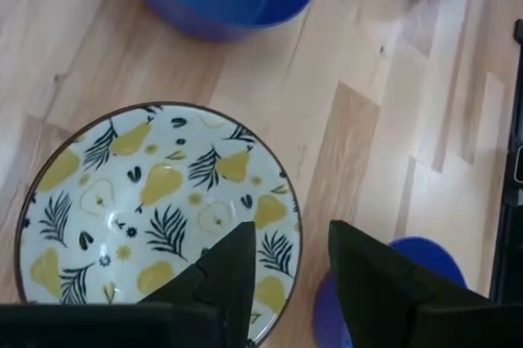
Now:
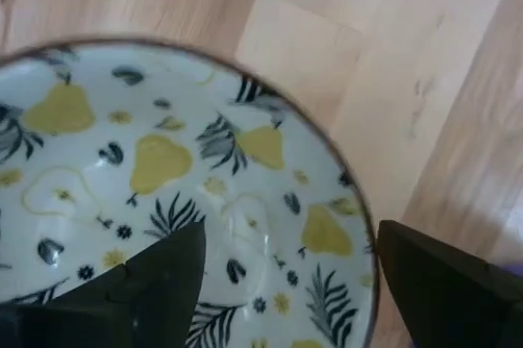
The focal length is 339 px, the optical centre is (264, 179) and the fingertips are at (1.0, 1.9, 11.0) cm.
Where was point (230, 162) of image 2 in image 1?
[208, 181]
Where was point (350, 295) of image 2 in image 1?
[287, 239]
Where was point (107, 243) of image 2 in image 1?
[120, 240]
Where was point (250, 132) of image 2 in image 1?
[228, 157]
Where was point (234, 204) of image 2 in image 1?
[207, 210]
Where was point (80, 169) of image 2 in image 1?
[114, 183]
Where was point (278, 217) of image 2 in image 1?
[237, 213]
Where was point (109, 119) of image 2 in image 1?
[145, 149]
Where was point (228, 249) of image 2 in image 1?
[201, 241]
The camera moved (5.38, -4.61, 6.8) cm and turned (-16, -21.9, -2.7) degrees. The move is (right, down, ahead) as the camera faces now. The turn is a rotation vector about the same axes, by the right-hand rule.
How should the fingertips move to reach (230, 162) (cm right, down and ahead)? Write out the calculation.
In image 1: (208, 181)
Lens distortion: small
Corrected for the turn = (208, 181) rotated by (16, 21.9, 2.7) degrees = (343, 83)
Parallax in x = 343 - 230 = 113 px
Pixels from centre = 343 - 264 = 79 px
Depth = (focal length · move right - pixels from centre · move ahead) / parallax = (339 · 5.38 - 79 · 6.8) / 113 = (1823.82 - 537.2) / 113 = 1286.62 / 113 = 11.4 cm
Right of the camera = (x - centre x) · depth / focal length = (230 - 264) · 11.4 / 339 = -1.1 cm
Down from the camera = (y - centre y) · depth / focal length = (162 - 179) · 11.4 / 339 = -0.6 cm
Offset = (right, down, depth) - fingertips = (-1.1, -0.6, 11.4) - (1.0, 1.9, 11.0) = (-2.1, -2.5, 0.4) cm
If I closed now, would that point be between the fingertips? no
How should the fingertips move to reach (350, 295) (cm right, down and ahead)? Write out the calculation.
In image 1: (287, 239)
Lens distortion: small
Corrected for the turn = (287, 239) rotated by (16, 21.9, 2.7) degrees = (427, 148)
Parallax in y = 148 - 295 = -147 px
Pixels from centre = 148 - 179 = -31 px
Depth = (focal length · move down - pixels from centre · move ahead) / parallax = (339 · (-4.61) - (-31) · 6.8) / (-147) = (-1562.79 - (-210.8)) / (-147) = -1351.99 / (-147) = 9.2 cm
Right of the camera = (x - centre x) · depth / focal length = (350 - 264) · 9.2 / 339 = 2.3 cm
Down from the camera = (y - centre y) · depth / focal length = (295 - 179) · 9.2 / 339 = 3.1 cm
Offset = (right, down, depth) - fingertips = (2.3, 3.1, 9.2) - (1.0, 1.9, 11.0) = (1.3, 1.2, -1.8) cm
If I closed now, would that point be between the fingertips? yes
